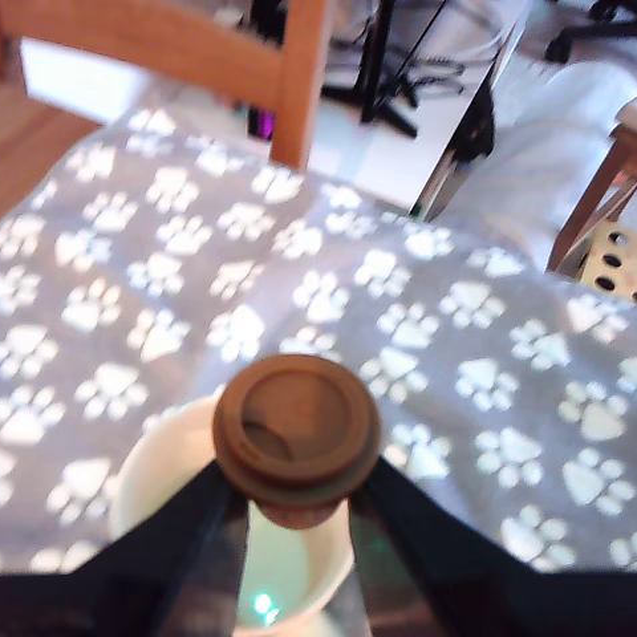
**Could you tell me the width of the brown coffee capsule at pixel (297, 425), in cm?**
2.6 centimeters

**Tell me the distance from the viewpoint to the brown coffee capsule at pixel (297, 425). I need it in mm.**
99 millimeters

